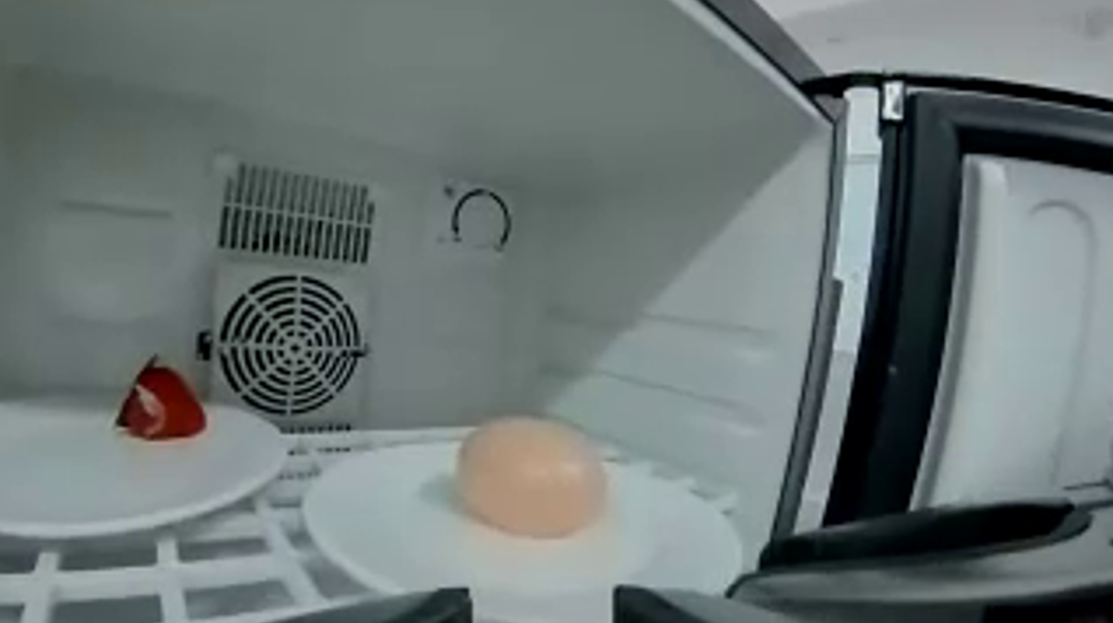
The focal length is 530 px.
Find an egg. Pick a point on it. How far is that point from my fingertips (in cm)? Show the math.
Where the fingertips would meet: at (580, 584), depth ~ 11.0 cm
Egg: at (533, 474), depth ~ 17.4 cm
Forward = object depth - fingertip depth = 17.4 - 11.0 = 6.4 cm
Right of the fingertips ~ -1.2 cm
Down from the fingertips ~ -0.9 cm
Total distance = sqrt(forward**2 + right**2 + down**2) = sqrt(6.4**2 + (-1.2)**2 + (-0.9)**2) = 6.6 cm
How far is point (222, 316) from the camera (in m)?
0.251
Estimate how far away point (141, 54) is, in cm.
18.0
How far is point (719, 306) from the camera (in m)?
0.272
